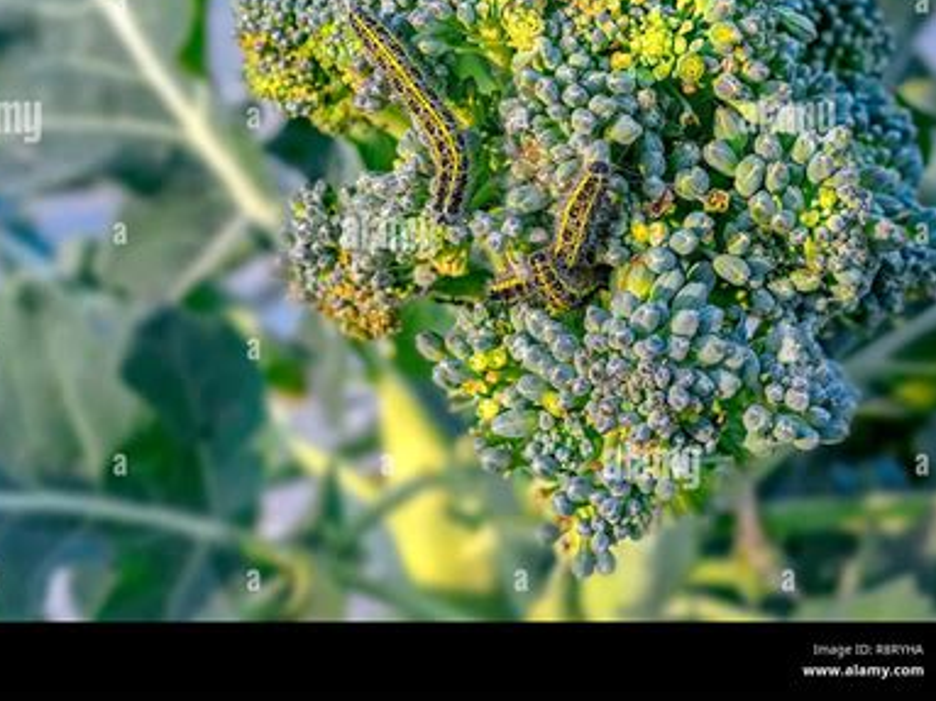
From the viewpoint of this photo, the caterpillar body segment near (419, 111) is 32cm away.
